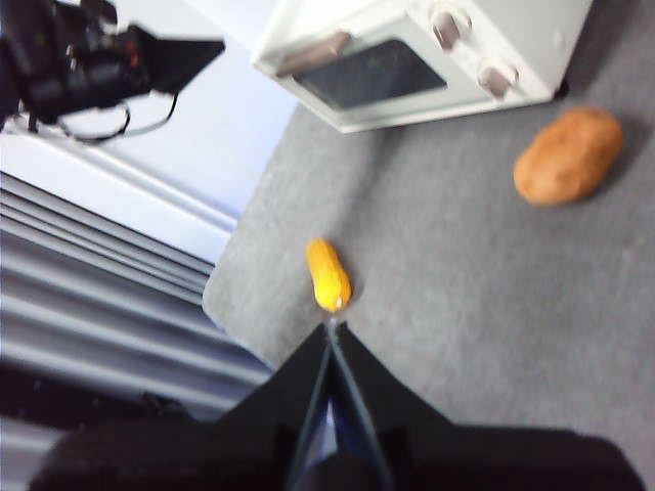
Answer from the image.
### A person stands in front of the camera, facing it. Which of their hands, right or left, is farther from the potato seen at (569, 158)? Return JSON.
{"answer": "right"}

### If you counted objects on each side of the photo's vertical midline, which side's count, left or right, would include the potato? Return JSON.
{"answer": "right"}

